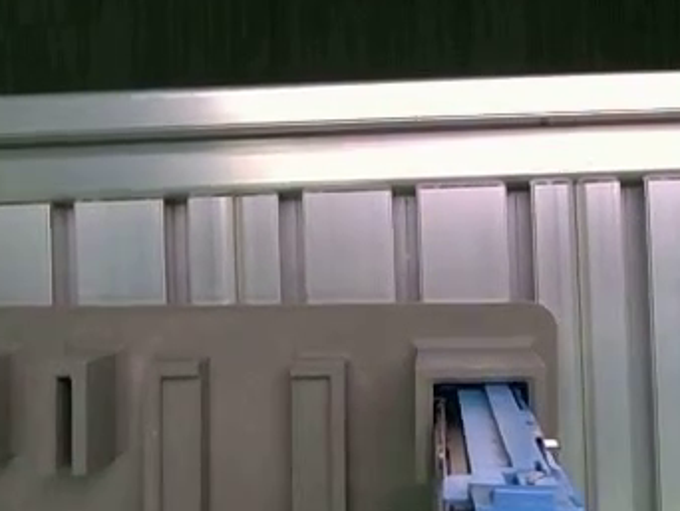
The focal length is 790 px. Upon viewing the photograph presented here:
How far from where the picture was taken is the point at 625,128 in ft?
0.866

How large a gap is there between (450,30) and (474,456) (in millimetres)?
975

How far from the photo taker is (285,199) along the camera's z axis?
0.919 feet

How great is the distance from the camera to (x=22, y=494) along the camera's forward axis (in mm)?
286

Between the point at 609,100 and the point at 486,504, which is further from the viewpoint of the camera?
the point at 609,100

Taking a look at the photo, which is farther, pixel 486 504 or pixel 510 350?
pixel 510 350

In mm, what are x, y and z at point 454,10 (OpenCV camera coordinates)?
(158, -340, 1066)

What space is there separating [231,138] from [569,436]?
15.7 centimetres

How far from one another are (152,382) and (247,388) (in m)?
0.030

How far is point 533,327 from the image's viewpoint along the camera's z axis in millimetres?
263

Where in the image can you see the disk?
[502,488]

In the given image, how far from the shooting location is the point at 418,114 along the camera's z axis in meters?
0.271

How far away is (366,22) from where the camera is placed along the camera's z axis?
1.081 m

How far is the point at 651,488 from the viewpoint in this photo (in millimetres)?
268

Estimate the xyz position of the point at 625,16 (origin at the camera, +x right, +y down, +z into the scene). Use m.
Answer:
(0.396, -0.333, 1.037)

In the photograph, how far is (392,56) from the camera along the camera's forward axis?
1.078 m
